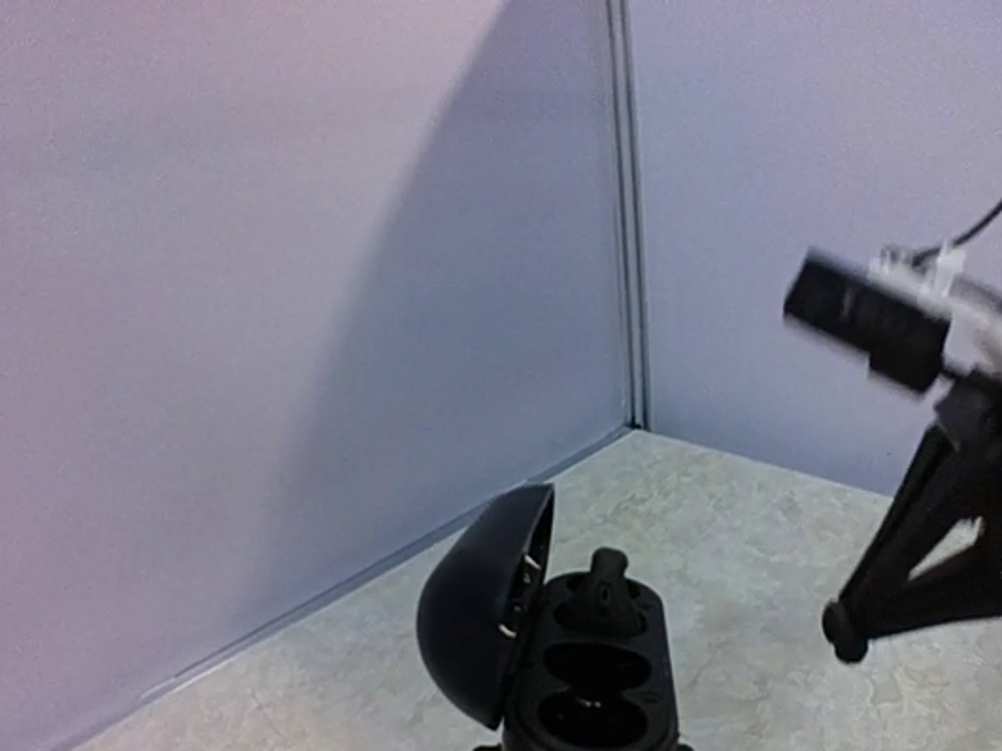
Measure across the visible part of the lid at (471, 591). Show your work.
Physical size: about 1.4 cm
Edges: (429, 578), (529, 609)
Apparent size = sqrt((529 - 429)^2 + (609 - 578)^2) = 105 px
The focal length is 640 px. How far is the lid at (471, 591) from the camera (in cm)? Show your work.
Depth = focal length * physical size / apparent size = 640 * 1.4 / 105 = 8.5 cm
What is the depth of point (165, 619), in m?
0.529
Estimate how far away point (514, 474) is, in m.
0.881
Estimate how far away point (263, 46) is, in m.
0.474
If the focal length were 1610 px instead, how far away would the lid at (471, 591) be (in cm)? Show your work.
Depth = focal length * physical size / apparent size = 1610 * 1.4 / 105 = 21.5 cm
